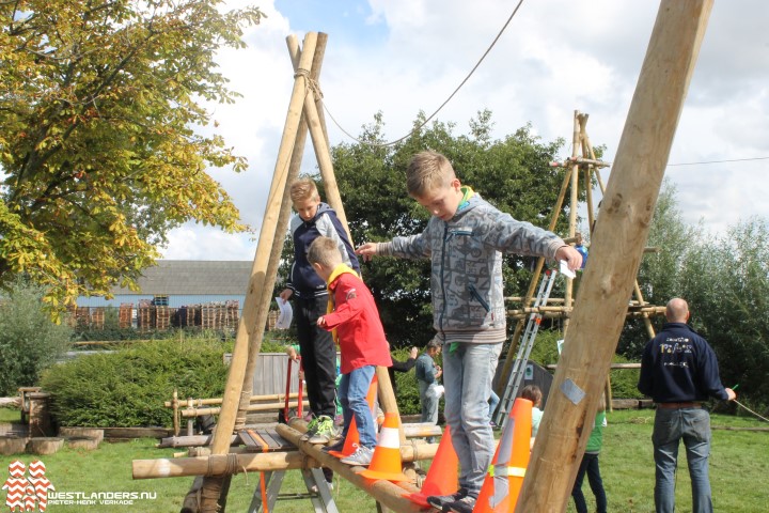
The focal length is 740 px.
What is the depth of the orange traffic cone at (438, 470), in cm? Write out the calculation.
Endpoints: (449, 425), (409, 499)
Real span: about 39.9 cm
Apparent span = sqrt((449 - 409)^2 + (499 - 425)^2) = 84 px
Depth = focal length * real span / apparent span = 740 * 39.9 / 84 = 351.5 cm
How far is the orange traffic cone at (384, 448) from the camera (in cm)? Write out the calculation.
Endpoints: (387, 412), (393, 481)
Real span: about 38.1 cm
Apparent span = sqrt((393 - 387)^2 + (481 - 412)^2) = 69 px
Depth = focal length * real span / apparent span = 740 * 38.1 / 69 = 408.6 cm
